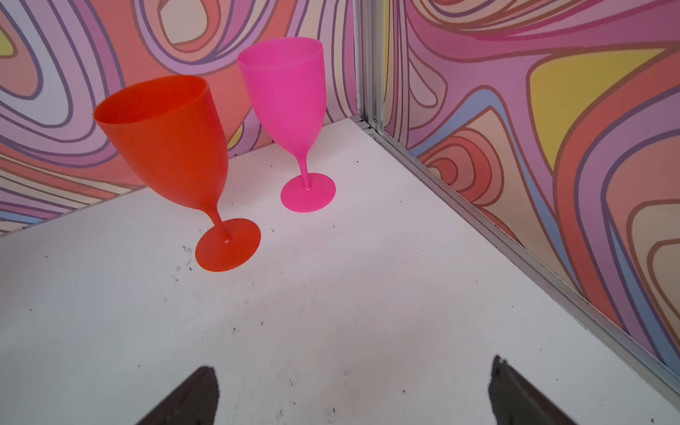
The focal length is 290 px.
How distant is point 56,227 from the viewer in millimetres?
400

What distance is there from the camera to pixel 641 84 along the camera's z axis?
206mm

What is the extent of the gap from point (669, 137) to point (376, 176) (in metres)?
0.278

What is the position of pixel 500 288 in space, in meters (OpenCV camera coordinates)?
(0.154, 0.068, 0.274)

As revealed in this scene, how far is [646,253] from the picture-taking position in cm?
23.8

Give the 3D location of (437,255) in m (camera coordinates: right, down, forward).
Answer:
(0.104, 0.044, 0.308)

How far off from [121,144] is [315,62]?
0.553 ft

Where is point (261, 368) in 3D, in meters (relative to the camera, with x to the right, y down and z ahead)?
(-0.066, 0.124, 0.248)

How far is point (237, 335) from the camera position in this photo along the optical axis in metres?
0.270

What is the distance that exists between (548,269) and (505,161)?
5.08 inches

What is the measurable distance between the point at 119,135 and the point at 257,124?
12.26 inches

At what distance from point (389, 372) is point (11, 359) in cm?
34.5

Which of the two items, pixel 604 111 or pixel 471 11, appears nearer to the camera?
pixel 604 111

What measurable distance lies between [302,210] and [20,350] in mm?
297

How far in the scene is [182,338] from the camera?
273 millimetres

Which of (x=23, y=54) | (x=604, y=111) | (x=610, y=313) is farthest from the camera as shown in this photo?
(x=23, y=54)

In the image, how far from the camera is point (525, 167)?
31.8 centimetres

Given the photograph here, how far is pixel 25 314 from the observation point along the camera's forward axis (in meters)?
0.309

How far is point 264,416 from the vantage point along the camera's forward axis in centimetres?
22.3

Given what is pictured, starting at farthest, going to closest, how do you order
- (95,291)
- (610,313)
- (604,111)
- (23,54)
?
(23,54)
(95,291)
(610,313)
(604,111)

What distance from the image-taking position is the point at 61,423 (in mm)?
235

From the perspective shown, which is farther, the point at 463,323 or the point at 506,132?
the point at 506,132

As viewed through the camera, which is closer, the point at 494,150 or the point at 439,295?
the point at 439,295
